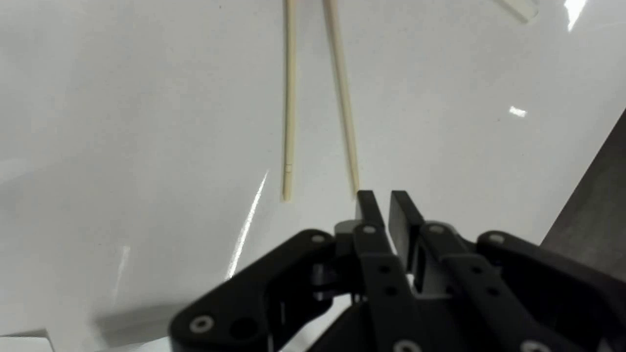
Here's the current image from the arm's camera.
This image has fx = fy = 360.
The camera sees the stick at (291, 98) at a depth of 243 mm.
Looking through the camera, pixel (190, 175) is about 262 mm away.
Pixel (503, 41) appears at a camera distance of 231 mm.
